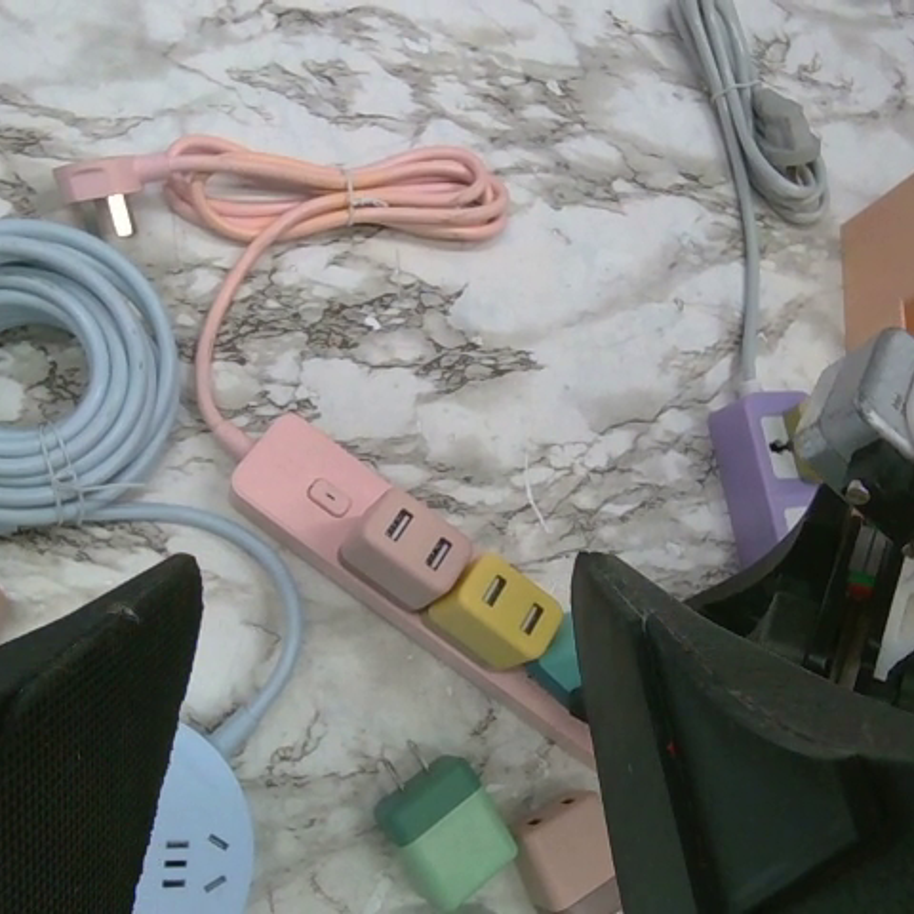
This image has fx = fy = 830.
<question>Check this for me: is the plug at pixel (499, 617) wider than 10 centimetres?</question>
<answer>No</answer>
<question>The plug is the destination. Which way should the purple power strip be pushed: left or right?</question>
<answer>left</answer>
